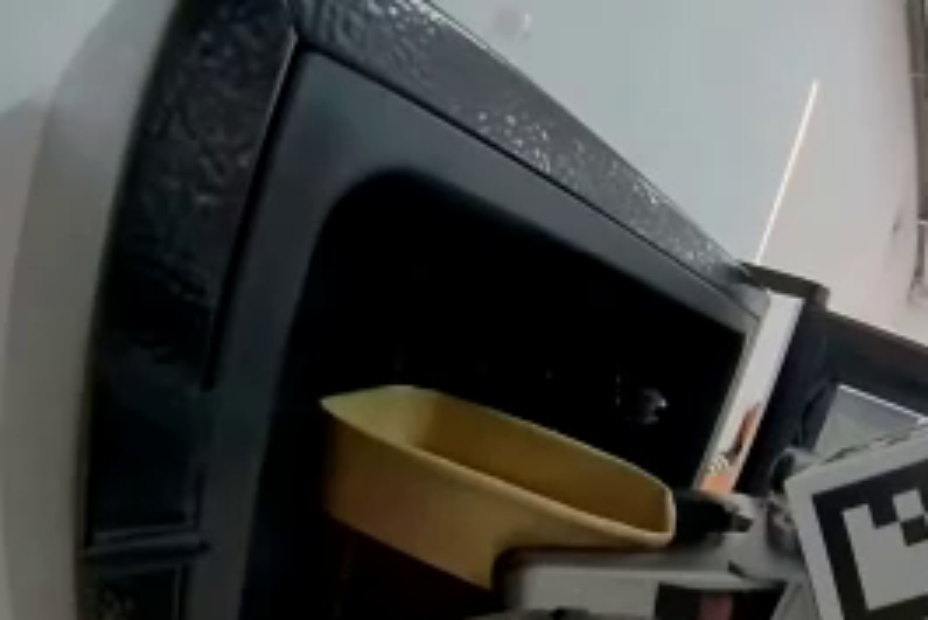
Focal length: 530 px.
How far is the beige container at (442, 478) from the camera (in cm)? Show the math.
Actual span ≈ 13.1 cm
Edges: (332, 443), (629, 549)
Span in the image = sqrt((629 - 332)^2 + (549 - 443)^2) = 315 px
Depth = focal length * actual span / span in the image = 530 * 13.1 / 315 = 22.0 cm
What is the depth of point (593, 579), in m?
0.190
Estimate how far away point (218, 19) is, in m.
0.063
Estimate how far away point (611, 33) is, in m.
0.640
